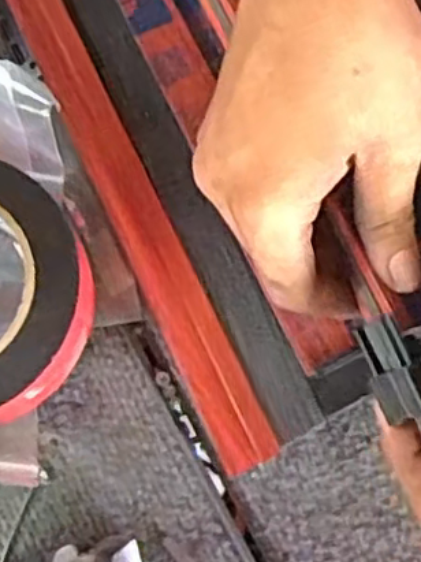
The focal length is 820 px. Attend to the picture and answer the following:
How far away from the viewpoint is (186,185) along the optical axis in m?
0.398

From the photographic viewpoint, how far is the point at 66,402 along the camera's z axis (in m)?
0.400

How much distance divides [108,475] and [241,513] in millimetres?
65

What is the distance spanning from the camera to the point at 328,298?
33.7 centimetres

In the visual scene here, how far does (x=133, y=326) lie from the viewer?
1.330ft

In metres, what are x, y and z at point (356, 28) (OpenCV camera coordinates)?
(0.048, -0.084, 0.271)

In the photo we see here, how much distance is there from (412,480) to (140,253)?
158 mm

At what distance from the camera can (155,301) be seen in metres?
0.384

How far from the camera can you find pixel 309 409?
0.383 meters

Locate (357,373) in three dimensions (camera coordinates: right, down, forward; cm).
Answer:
(6.8, 4.3, 38.3)

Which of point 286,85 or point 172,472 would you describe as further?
point 172,472

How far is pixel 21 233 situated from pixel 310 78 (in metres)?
0.150

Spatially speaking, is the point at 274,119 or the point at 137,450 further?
the point at 137,450

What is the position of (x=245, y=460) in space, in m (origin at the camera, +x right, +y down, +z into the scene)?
(0.016, 0.081, 0.376)

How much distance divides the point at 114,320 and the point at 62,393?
1.69 inches

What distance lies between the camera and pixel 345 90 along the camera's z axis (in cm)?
27.6

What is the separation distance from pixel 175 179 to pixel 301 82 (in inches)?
5.17

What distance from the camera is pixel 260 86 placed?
0.936 ft

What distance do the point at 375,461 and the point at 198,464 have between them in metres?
0.085

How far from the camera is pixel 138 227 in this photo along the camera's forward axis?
388mm

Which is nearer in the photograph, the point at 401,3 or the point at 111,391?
the point at 401,3
